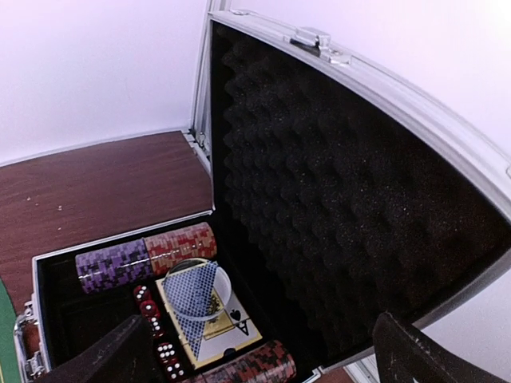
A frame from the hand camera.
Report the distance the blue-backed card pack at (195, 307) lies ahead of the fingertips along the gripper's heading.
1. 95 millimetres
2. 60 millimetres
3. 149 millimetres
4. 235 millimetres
1
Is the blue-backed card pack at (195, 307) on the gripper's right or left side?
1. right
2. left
2
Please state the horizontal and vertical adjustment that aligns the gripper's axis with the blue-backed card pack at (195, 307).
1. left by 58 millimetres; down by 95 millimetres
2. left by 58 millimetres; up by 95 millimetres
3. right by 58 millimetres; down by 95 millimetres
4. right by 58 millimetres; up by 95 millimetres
1
